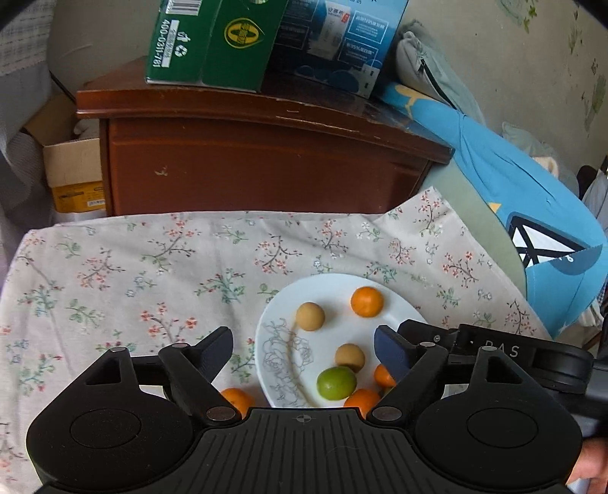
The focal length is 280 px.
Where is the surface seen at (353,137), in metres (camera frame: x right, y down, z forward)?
(0.057, -0.146, 0.305)

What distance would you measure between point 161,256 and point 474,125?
0.469m

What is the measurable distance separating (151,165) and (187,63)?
118 mm

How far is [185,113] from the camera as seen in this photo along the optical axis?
223 mm

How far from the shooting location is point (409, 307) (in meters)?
0.321

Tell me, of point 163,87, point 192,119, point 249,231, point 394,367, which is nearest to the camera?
point 394,367

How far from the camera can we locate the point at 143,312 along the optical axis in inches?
9.11

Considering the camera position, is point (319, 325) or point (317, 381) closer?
point (317, 381)

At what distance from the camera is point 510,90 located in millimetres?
724

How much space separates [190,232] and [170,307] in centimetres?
10.3

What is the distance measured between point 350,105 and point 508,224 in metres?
0.263

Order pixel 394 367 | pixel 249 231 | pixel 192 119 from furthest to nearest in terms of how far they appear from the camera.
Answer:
pixel 249 231, pixel 192 119, pixel 394 367

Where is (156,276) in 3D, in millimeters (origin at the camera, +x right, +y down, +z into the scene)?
(-152, 14, 262)

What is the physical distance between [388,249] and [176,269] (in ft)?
0.956

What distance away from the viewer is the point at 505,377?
0.232ft

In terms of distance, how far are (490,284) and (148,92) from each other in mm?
450

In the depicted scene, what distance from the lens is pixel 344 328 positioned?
285 millimetres

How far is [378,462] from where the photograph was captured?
0.141ft

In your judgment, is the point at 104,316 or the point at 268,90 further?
the point at 268,90

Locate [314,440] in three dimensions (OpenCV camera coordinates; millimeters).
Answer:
(2, 36, 50)

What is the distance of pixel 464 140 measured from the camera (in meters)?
0.354

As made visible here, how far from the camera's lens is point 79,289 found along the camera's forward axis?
21.8 cm
